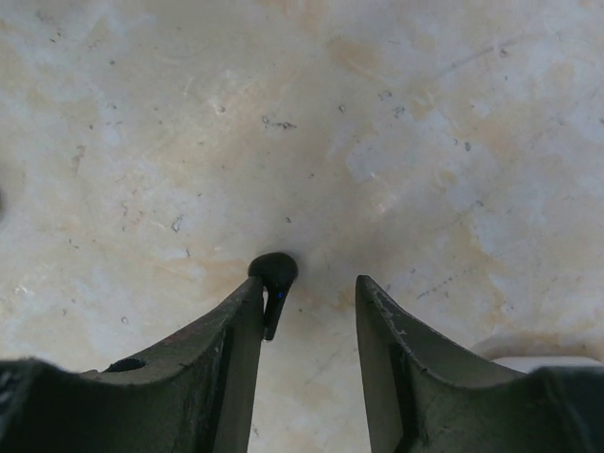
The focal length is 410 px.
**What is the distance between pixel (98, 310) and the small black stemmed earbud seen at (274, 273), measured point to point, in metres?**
0.071 m.

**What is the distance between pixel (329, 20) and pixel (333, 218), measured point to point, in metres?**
0.066 m.

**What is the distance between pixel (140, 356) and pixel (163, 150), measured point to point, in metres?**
0.083 m.

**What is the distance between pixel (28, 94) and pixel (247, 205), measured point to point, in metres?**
0.079 m.

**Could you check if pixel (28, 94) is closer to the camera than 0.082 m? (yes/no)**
No.

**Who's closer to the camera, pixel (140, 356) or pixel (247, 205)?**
Pixel (140, 356).

